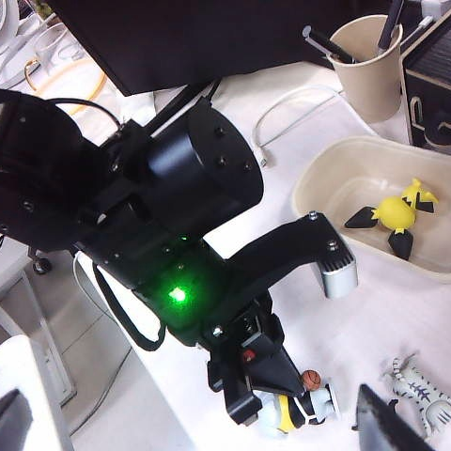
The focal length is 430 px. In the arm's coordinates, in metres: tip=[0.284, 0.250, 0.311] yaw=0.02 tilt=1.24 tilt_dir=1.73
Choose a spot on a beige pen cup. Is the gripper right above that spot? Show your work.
Beige pen cup: at (371, 84)
Going straight down, the gripper lands: below the picture
Error right in the picture ≈ 0.070 m
Error up in the picture ≈ 0.358 m
Picture right, in the arm's axes = (cos(yaw), sin(yaw)) = (cos(0.02), sin(0.02)) = (1.000, 0.020)
Picture up, in the arm's axes = (-sin(yaw), cos(yaw)) = (-0.020, 1.000)
Move = error right × picture right + error up × picture up = 0.070 × (1.000, 0.020) + 0.358 × (-0.020, 1.000) = (0.063, 0.359) m
New position = tip + move = (0.284, 0.250) + (0.063, 0.359) = (0.347, 0.609) m
Length of the move = √(0.063² + 0.359²) = 0.364 m
Lined up (within 0.02 m)? 0.364 ≥ 0.02, so no
